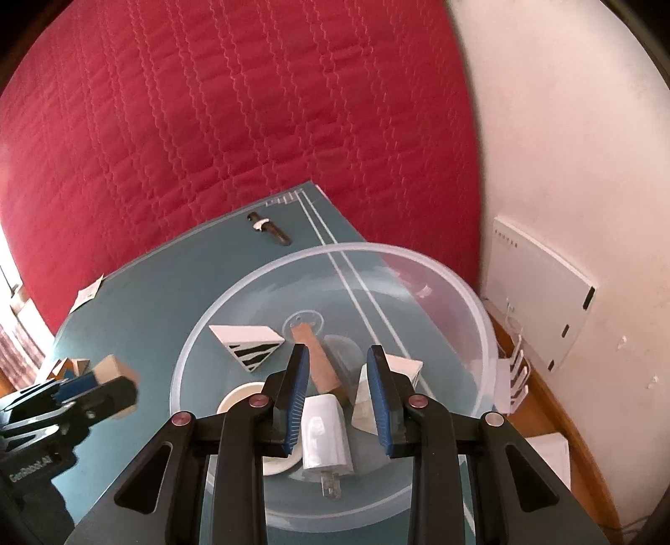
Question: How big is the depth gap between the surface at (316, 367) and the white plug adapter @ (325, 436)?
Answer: 3.7 centimetres

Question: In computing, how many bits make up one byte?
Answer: Eight bits

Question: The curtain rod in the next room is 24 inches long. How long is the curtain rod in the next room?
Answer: The curtain rod in the next room is 24 inches long.

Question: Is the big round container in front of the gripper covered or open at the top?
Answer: Open at the top

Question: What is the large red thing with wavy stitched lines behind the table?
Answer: It looks like a quilted fabric cover or bedspread.

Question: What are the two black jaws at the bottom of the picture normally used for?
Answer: Gripping and picking up objects

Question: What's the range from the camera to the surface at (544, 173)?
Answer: 42.2 centimetres

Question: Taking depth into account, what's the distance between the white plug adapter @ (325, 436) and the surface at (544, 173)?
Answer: 68.3 centimetres

